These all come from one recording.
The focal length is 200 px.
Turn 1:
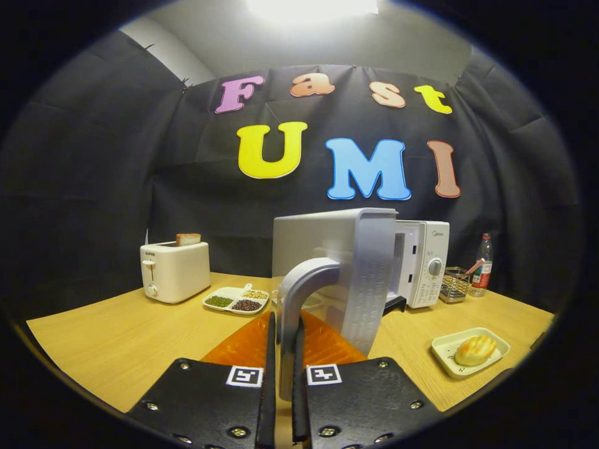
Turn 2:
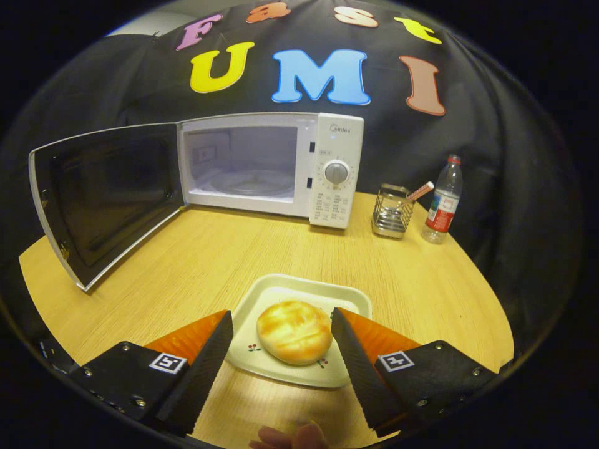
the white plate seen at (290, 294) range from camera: 24 cm
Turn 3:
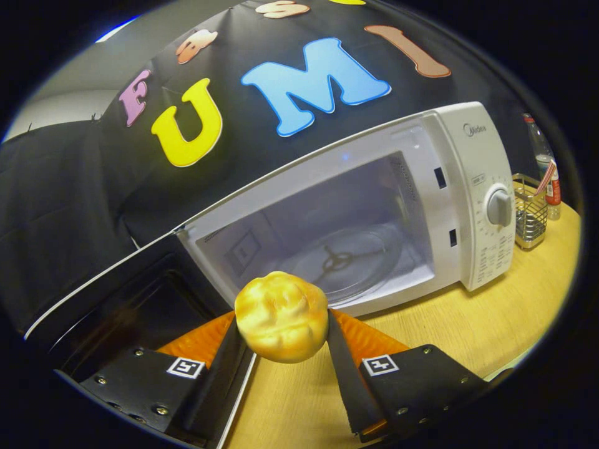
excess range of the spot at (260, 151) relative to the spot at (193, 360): 43 cm
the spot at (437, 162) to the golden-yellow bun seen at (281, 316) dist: 19 cm
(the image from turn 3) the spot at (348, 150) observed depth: 16 cm
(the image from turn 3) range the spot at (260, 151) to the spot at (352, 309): 47 cm
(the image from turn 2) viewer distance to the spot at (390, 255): 34 cm
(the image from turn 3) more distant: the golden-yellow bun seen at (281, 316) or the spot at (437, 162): the spot at (437, 162)
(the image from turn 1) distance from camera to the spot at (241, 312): 39 cm
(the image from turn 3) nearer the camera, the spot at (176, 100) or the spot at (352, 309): the spot at (352, 309)
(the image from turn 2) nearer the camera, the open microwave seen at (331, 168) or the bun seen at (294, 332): the bun
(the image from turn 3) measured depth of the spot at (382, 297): 23 cm
